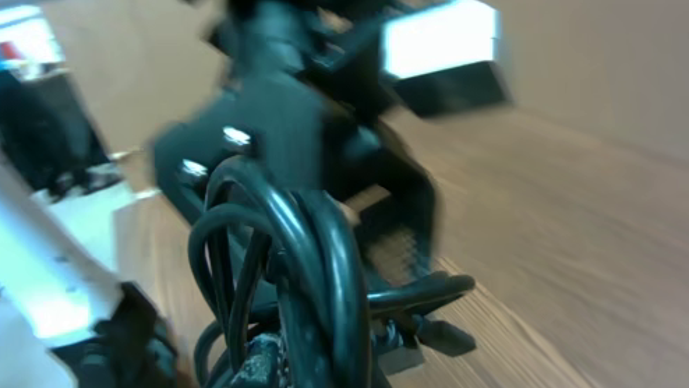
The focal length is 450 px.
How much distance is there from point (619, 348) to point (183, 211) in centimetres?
46.4

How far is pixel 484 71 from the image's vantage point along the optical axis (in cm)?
16.6

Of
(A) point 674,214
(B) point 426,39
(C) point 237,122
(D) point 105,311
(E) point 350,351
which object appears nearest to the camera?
(E) point 350,351

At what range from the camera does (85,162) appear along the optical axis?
3139 millimetres

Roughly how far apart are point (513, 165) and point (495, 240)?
7.56 inches

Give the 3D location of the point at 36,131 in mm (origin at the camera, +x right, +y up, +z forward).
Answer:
(-2003, 404, 2855)

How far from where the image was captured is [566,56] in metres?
0.767

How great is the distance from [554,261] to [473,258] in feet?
0.313

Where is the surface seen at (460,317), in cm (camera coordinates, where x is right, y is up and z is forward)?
(13.3, -14.1, 52.2)

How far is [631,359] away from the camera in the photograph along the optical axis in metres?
0.440

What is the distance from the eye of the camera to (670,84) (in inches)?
25.10

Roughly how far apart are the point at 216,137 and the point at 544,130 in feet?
2.570

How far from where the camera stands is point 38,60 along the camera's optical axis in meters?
2.996

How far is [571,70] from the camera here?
0.769m

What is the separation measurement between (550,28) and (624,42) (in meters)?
0.132

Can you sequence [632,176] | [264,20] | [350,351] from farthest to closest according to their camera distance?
[632,176] → [264,20] → [350,351]

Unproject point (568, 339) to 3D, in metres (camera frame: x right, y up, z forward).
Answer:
(0.229, -0.150, 0.470)

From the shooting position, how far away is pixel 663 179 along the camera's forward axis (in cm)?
64.5

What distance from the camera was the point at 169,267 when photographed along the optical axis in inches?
28.53

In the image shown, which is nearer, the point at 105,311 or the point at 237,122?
the point at 237,122

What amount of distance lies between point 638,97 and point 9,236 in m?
0.798

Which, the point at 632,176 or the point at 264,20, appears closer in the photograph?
the point at 264,20

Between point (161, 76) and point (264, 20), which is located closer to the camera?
point (264, 20)
